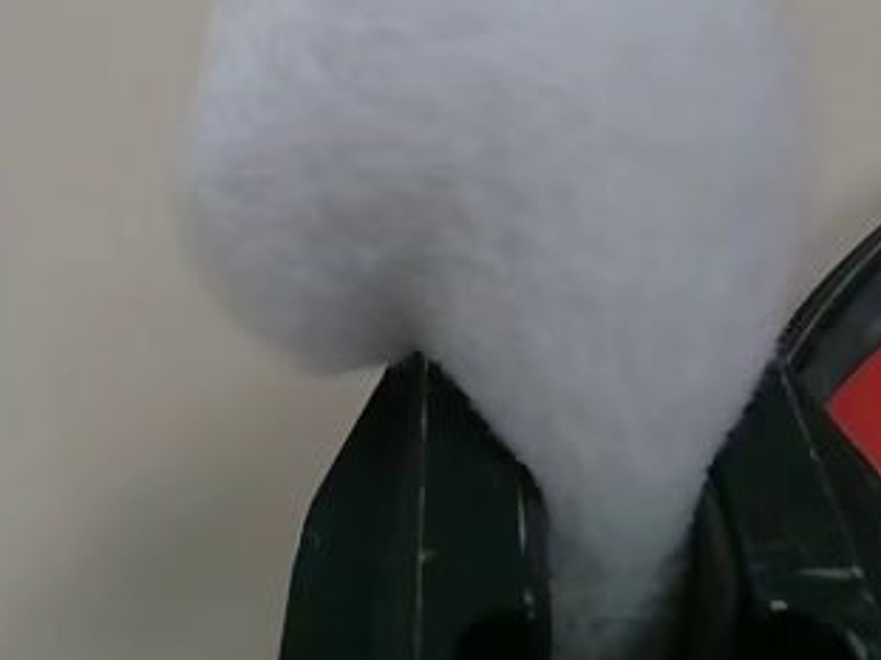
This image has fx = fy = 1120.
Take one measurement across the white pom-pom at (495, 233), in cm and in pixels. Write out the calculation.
Real span ≈ 4.0 cm
Opposite edges: (197, 120), (774, 339)
Span in the image = √((774 - 197)² + (339 - 120)²) = 617 px
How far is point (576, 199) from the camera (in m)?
0.065
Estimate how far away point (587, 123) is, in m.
0.065
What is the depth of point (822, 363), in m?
0.157
